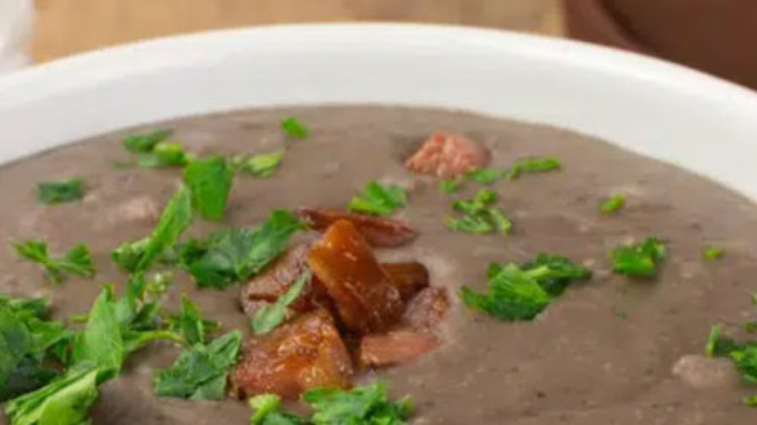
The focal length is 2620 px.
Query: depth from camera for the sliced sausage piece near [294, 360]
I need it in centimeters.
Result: It's about 28.8 centimeters away.
